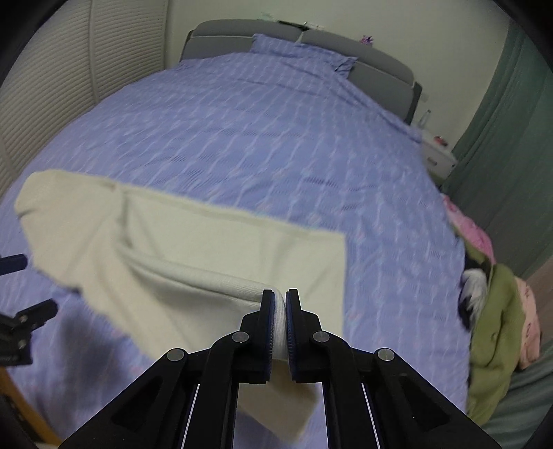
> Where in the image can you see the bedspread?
column 262, row 137
